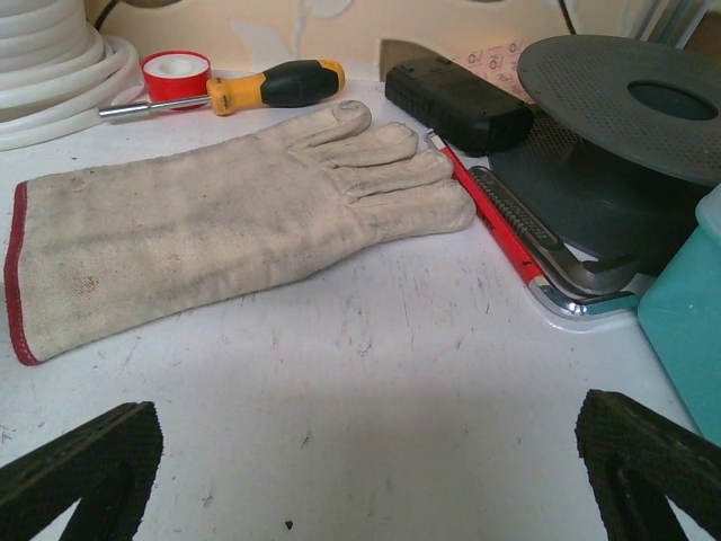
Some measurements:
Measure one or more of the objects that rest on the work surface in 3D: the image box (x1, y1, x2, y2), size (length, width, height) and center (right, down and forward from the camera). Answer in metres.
1. beige fabric glove: [6, 101, 475, 364]; [0.239, 0.126, 0.023]; [-0.061, -0.040, 0.251] m

